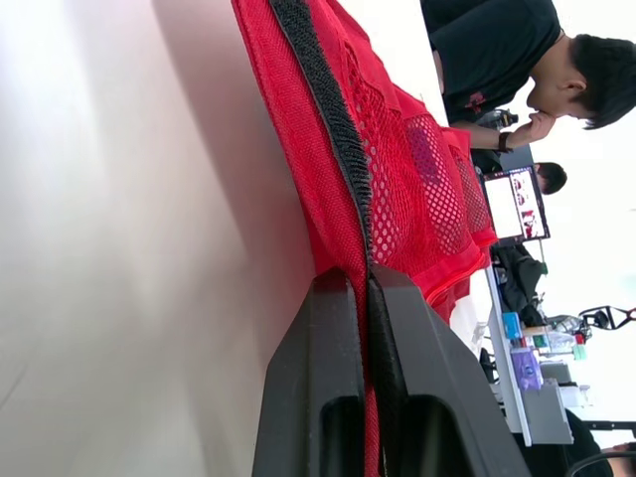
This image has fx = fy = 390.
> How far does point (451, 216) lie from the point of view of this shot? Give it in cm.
19.6
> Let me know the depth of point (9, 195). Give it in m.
0.068
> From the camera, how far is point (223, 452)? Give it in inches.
3.7
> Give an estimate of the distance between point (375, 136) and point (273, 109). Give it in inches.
2.1
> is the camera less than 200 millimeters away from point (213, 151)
Yes.
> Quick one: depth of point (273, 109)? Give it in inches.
3.7
